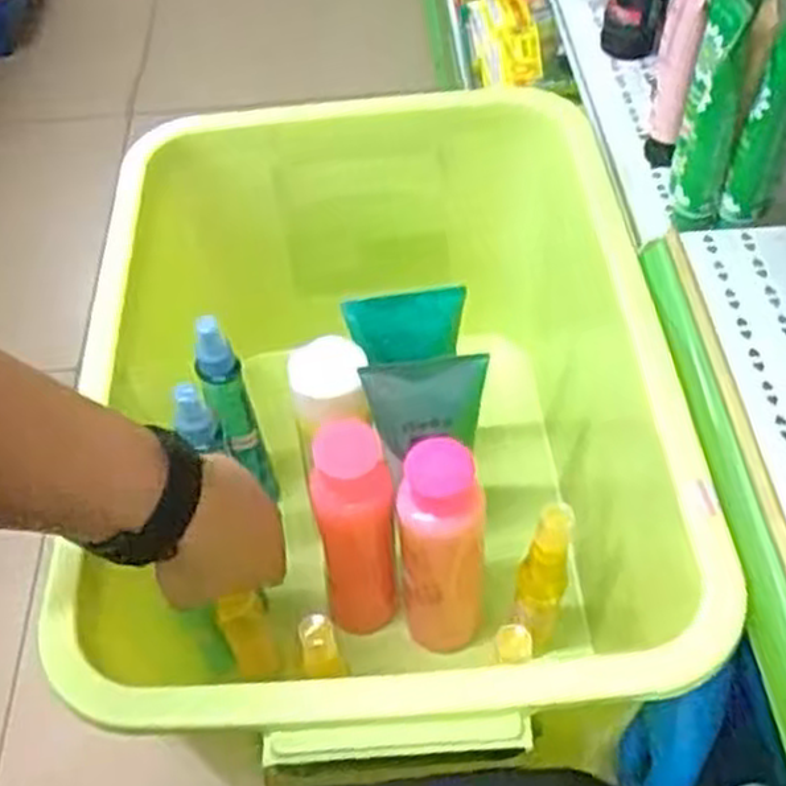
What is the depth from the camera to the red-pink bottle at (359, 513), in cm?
71.4
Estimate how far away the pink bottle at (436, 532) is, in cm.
69.0
